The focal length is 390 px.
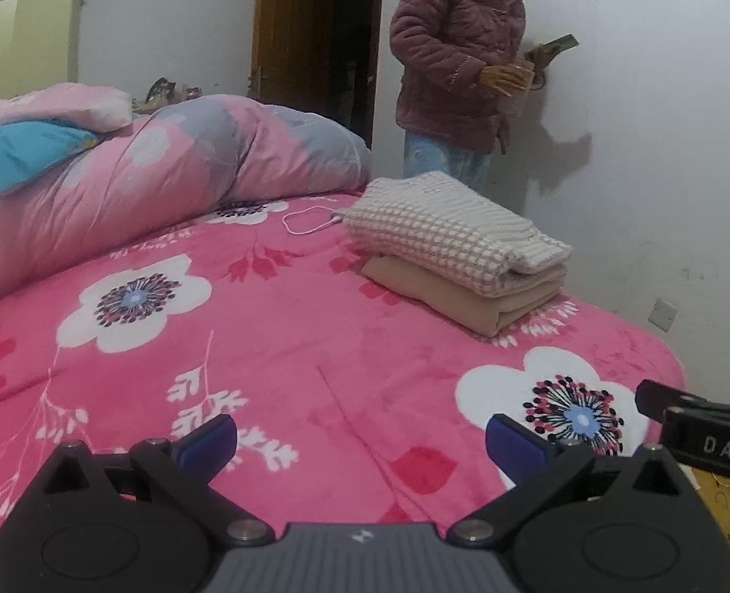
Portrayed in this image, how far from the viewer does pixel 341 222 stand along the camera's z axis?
2.620ft

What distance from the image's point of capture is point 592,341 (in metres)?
0.450

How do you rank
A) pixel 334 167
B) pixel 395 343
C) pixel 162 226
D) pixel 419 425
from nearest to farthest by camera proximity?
pixel 419 425
pixel 395 343
pixel 162 226
pixel 334 167

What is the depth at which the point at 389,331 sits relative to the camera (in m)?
0.455

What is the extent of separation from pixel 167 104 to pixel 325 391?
2185mm

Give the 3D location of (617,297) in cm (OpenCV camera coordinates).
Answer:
(88.4, -1.6, 113.7)

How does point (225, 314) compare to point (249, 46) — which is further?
point (249, 46)

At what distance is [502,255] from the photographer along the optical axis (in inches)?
15.90

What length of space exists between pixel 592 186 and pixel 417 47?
0.760 m

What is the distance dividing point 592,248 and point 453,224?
1.020m

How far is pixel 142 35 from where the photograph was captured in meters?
1.685

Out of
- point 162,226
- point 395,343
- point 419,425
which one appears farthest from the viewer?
point 162,226

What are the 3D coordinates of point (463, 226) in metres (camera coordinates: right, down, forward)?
(0.117, -0.085, 0.444)

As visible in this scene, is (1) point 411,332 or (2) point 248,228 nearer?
(1) point 411,332

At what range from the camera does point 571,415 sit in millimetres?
325

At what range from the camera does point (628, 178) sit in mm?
1008

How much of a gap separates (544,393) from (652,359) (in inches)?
8.73

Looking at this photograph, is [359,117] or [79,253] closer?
[79,253]

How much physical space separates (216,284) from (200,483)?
1.674 feet

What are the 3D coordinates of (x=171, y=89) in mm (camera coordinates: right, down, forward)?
(-1171, -1305, 1898)

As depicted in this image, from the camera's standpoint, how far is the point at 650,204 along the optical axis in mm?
962

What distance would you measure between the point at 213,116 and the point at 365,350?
659mm

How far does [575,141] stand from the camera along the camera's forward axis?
1131 millimetres
